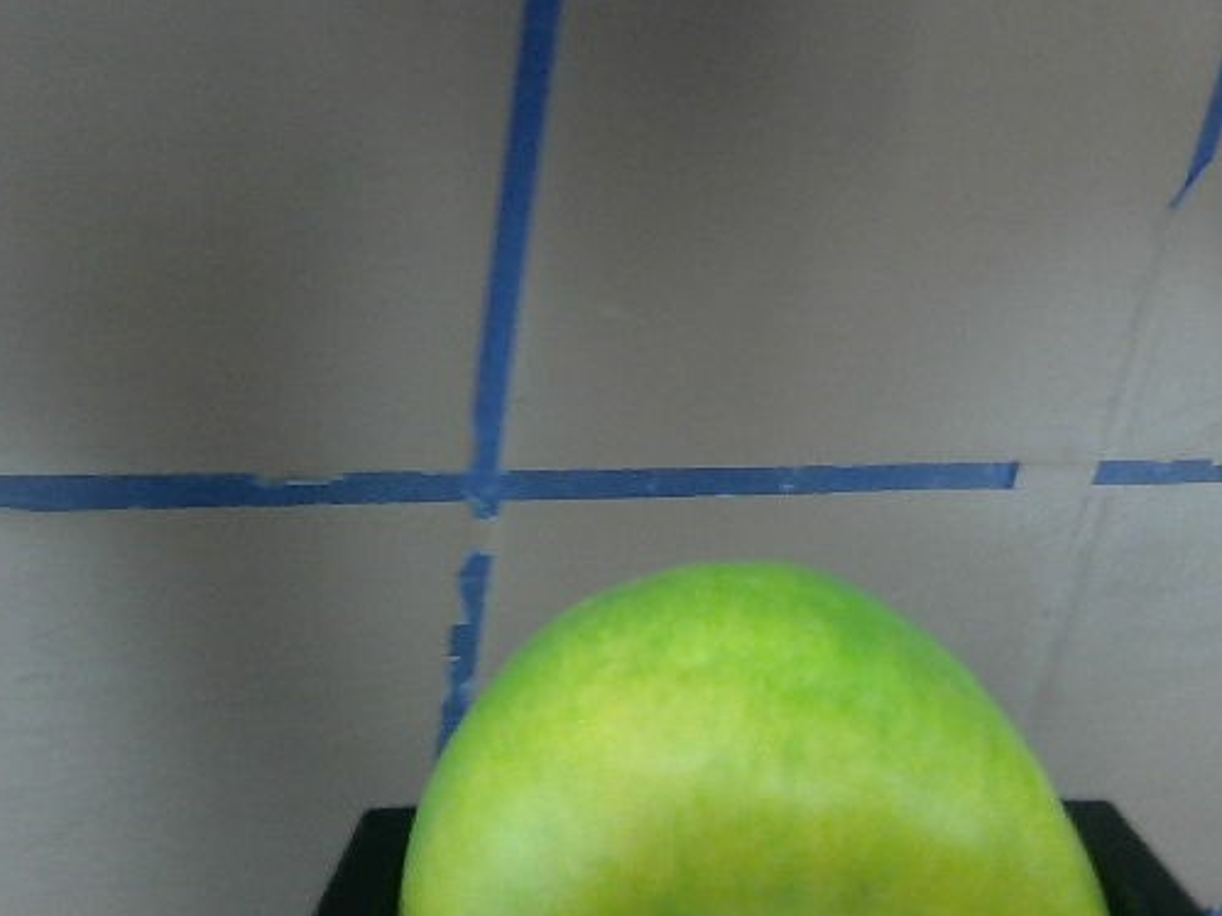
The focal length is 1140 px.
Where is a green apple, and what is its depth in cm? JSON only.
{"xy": [730, 794], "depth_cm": 11.9}
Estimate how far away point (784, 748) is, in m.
0.12
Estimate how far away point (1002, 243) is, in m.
0.38
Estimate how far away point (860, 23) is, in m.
0.33
